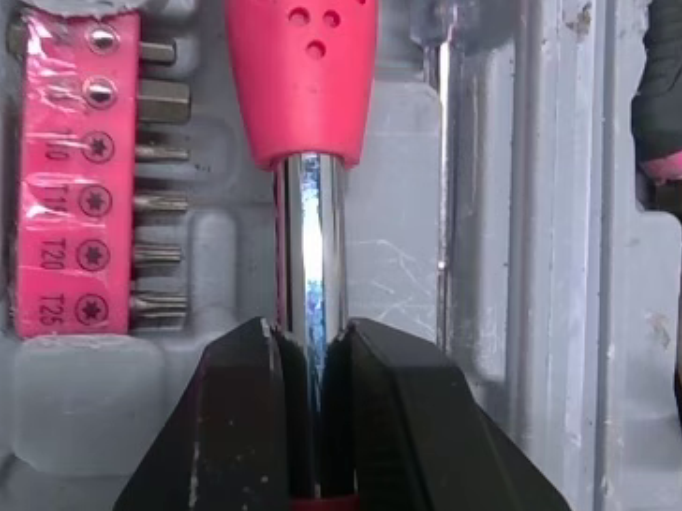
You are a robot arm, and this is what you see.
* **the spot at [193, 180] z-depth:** 111 millimetres
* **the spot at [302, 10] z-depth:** 99 millimetres
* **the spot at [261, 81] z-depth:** 99 millimetres
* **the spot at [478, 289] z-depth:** 121 millimetres
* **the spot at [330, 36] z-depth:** 99 millimetres
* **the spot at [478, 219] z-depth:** 121 millimetres
